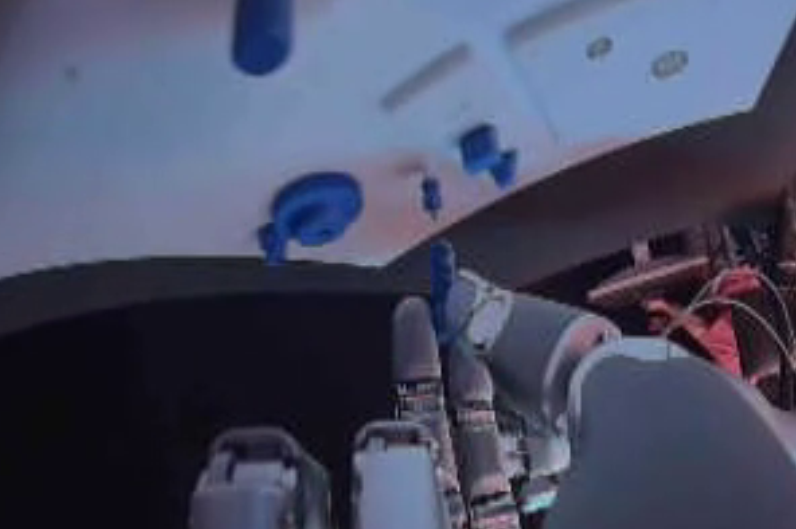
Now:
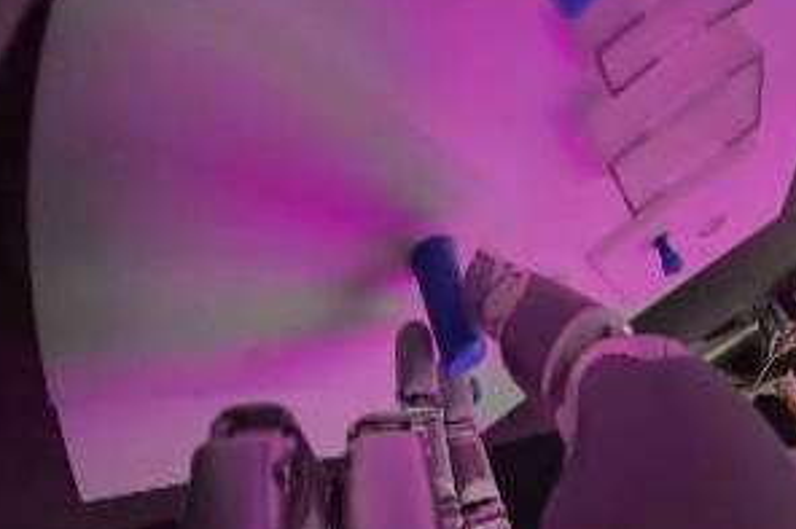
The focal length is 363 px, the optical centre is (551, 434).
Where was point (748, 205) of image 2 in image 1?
[716, 68]
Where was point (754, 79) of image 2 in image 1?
out of view
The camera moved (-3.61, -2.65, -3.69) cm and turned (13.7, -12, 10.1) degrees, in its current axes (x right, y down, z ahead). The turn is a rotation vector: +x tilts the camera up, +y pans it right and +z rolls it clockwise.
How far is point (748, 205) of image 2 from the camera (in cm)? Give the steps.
Match in image 1: (716, 68)
Lens distortion: too large to triangulate
Estimated depth ≈ 23.4 cm
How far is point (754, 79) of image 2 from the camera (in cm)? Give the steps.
Match in image 1: out of view, so can't triangulate
Estimated depth ≈ 9.6 cm
